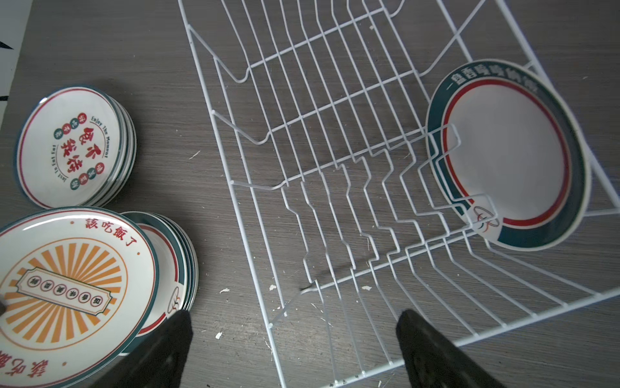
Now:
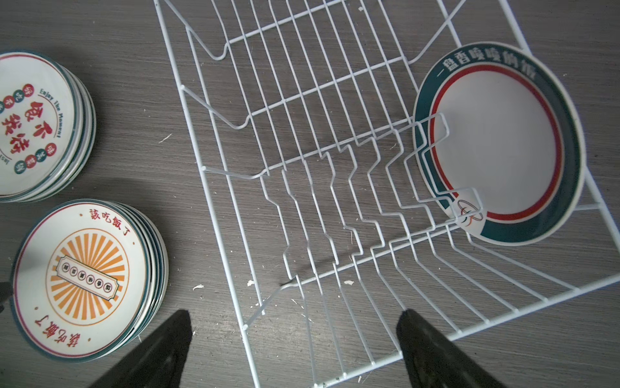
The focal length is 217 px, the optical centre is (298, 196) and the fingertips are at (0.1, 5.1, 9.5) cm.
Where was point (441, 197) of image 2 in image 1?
[456, 204]
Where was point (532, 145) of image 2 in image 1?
[542, 153]
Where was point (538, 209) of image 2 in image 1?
[552, 214]
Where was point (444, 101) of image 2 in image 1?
[454, 113]
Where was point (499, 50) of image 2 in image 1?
[502, 67]
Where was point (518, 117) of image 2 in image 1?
[527, 127]
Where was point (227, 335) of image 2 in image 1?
[251, 337]
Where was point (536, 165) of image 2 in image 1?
[547, 172]
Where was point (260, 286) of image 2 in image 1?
[281, 290]
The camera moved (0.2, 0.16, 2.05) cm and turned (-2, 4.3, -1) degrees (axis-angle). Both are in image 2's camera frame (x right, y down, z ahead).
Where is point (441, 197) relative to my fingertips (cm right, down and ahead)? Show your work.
Match in image 1: (456, 204)
Lens distortion: small
Corrected for the turn = (456, 204) rotated by (2, -4.3, 1) degrees = (432, 199)
Shift in x = 432 - 441 = -9 px, too small to triangulate
Depth by eye ~ 23.7 cm
Right of the camera = (x - centre x) * depth / focal length = (441 - 298) * 23.7 / 217 = 15.6 cm
Down from the camera = (y - centre y) * depth / focal length = (197 - 196) * 23.7 / 217 = 0.1 cm
From the fingertips = (right, down, depth) - fingertips = (15.6, 0.1, 23.7) - (0.1, 5.1, 9.5) = (15.5, -5.0, 14.2) cm
Would closing now pinch that exact spot? no
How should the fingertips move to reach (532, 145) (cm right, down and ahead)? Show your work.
Match in image 1: (542, 153)
Lens distortion: small
Corrected for the turn = (542, 153) rotated by (2, -4.3, 1) degrees = (510, 152)
Shift in x = 510 - 532 = -22 px
Pixels from centre = 510 - 298 = 212 px
Depth = (focal length * move right - pixels from centre * move ahead) / shift = (217 * 0.2 - 212 * 2.05) / (-22) = (43.4 - 434.6) / (-22) = -391.2 / (-22) = 17.8 cm
Right of the camera ~ 19.3 cm
Down from the camera ~ -3.9 cm
From the fingertips = (right, down, depth) - fingertips = (19.3, -3.9, 17.8) - (0.1, 5.1, 9.5) = (19.2, -9.0, 8.3) cm
Would closing now pinch that exact spot? no
